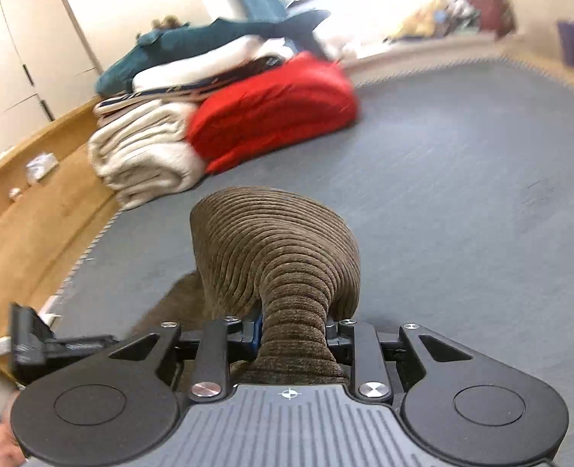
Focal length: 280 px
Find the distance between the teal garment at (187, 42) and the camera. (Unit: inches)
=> 35.8
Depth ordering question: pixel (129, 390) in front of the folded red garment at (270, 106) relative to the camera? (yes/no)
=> yes
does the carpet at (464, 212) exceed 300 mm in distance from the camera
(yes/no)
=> yes
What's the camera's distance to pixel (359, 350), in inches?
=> 3.0
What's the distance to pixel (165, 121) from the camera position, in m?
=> 0.973
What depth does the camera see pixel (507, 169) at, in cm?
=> 42.0
